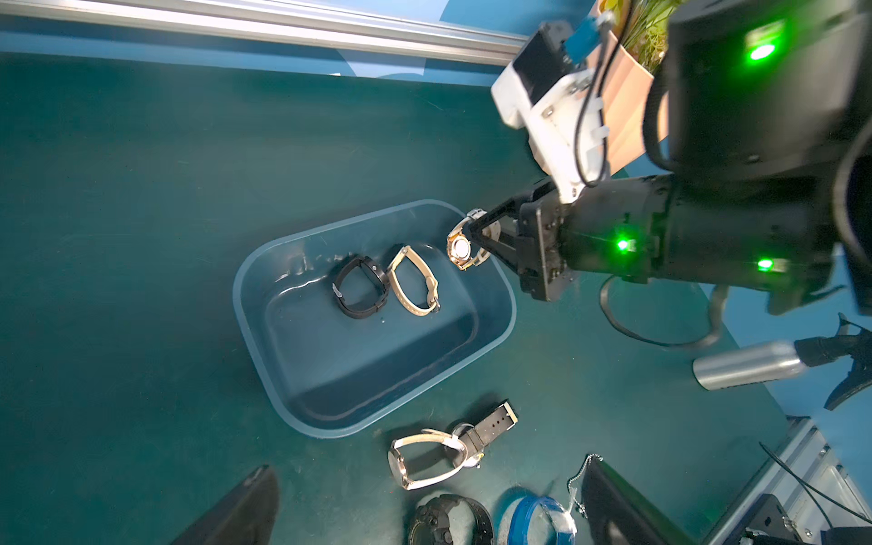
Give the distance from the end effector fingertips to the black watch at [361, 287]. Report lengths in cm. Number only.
24.6
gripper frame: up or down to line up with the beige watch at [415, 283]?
down
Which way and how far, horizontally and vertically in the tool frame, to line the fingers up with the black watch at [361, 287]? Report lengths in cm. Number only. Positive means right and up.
(-7.5, -5.9)
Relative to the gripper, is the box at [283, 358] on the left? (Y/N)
Y.
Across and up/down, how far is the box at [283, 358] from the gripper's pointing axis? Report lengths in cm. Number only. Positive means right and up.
(-13.3, -9.0)
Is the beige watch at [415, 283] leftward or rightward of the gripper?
left
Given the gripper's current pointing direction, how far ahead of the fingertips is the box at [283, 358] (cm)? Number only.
15.7
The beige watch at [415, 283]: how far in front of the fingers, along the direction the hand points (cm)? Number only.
25.2
